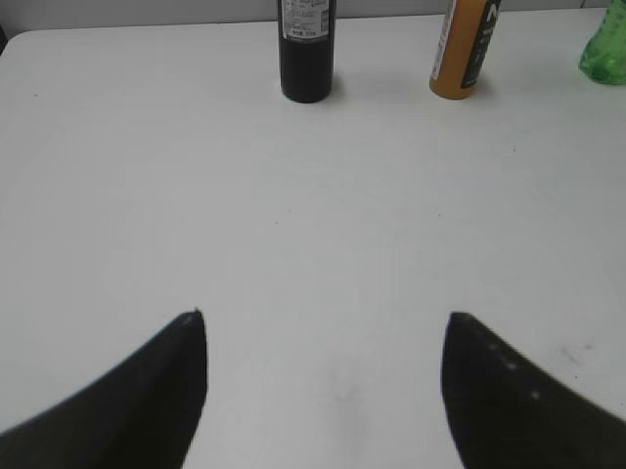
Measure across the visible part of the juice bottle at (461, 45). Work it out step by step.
Actual size ≈ 5.2 cm
Endpoints: (440, 38), (485, 53)
Size in the image = √((485 − 440)² + (53 − 38)²) = 47 px
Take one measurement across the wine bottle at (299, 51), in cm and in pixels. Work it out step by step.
Actual size ≈ 6.0 cm
Endpoints: (279, 51), (334, 51)
Size in the image = 334 − 279 = 55 px
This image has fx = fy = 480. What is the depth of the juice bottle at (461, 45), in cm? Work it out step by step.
Depth = focal length × actual size / size in the image = 480 × 5.2 / 47 = 53.1 cm
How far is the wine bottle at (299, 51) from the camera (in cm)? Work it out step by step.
Depth = focal length × actual size / size in the image = 480 × 6.0 / 55 = 52.4 cm
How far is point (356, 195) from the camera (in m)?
0.473
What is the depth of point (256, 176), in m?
0.487
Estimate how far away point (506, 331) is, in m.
0.381
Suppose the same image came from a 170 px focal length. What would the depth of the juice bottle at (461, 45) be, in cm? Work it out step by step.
Depth = focal length × actual size / size in the image = 170 × 5.2 / 47 = 18.8 cm
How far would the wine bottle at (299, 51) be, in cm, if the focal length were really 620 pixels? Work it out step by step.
Depth = focal length × actual size / size in the image = 620 × 6.0 / 55 = 67.6 cm
